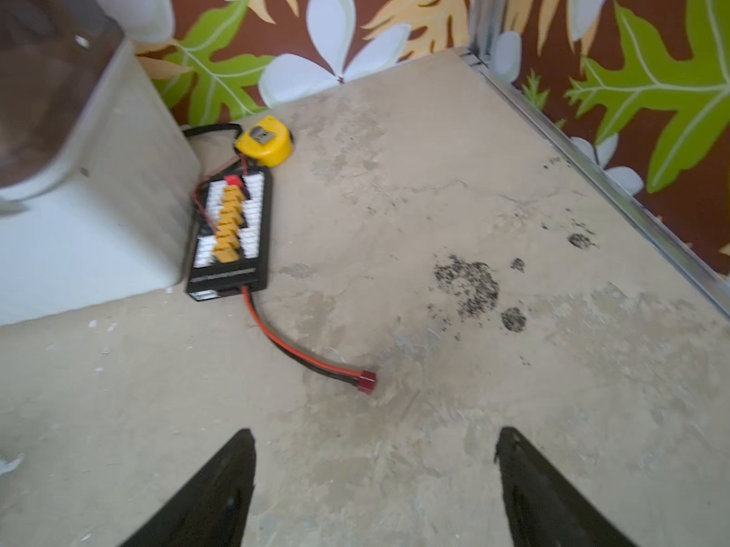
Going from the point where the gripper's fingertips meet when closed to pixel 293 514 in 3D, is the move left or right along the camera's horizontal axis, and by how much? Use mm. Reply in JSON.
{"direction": "left", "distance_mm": 47}

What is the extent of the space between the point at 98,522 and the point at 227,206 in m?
0.241

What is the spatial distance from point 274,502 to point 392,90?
1.416 ft

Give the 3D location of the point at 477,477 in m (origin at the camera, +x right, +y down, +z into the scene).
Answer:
(0.072, 0.121, 0.193)

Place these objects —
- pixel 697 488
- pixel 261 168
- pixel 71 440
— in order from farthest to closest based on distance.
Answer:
pixel 261 168, pixel 71 440, pixel 697 488

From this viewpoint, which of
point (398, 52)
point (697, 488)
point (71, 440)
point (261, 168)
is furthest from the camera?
point (398, 52)

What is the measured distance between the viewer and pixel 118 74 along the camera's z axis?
241 millimetres

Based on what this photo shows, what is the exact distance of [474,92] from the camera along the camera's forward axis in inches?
15.05

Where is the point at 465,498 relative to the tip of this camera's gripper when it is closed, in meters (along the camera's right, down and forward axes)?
(0.060, 0.080, 0.094)

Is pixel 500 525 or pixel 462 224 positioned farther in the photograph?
pixel 462 224

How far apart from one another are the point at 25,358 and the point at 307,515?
287mm

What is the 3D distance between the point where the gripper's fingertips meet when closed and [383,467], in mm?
129

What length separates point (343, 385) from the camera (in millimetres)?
231

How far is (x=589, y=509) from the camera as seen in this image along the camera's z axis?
6.2 centimetres

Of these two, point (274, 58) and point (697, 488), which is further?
point (274, 58)

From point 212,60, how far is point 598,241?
0.477 meters

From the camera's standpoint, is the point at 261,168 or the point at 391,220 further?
the point at 261,168

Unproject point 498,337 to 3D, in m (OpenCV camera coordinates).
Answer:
(0.102, 0.045, 0.232)

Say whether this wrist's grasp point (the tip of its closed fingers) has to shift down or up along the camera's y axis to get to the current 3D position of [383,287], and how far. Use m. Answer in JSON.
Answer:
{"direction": "up", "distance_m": 0.038}

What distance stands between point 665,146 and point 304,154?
37.0cm

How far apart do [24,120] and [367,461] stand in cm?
27.7

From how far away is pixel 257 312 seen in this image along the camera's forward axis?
0.272 metres

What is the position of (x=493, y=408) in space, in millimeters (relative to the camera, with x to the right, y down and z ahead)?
(89, 87, 210)

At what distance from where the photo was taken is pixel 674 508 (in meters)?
0.172

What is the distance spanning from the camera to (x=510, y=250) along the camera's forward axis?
26.6 centimetres

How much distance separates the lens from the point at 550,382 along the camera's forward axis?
0.697 feet

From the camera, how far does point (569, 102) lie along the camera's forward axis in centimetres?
37.1
